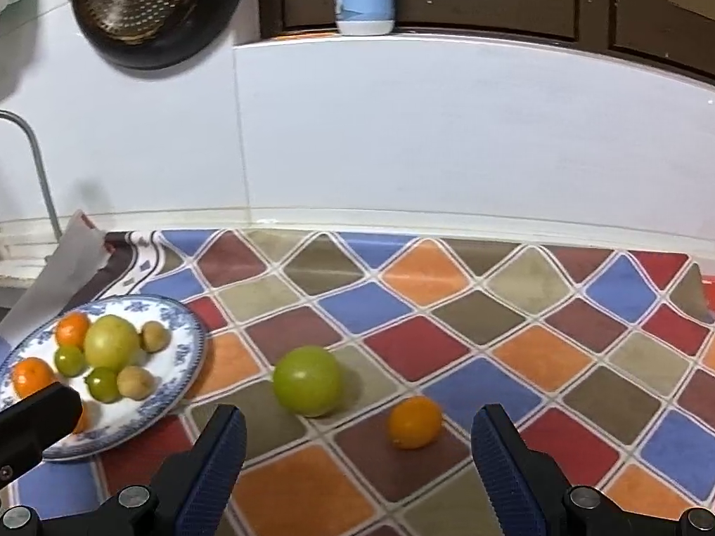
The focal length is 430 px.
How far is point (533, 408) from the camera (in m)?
0.297
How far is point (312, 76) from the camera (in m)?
0.398
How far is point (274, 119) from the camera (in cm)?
42.7
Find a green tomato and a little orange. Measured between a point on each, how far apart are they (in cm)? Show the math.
Green tomato: at (308, 376), depth ≈ 27.9 cm
Little orange: at (30, 373), depth ≈ 27.7 cm
Difference across the image ≈ 23.7 cm
Depth difference = 27.9 − 27.7 = 0.2 cm
Distance = √(difference across the image² + depth difference²) = √(23.7² + 0.2²) = 23.7 cm
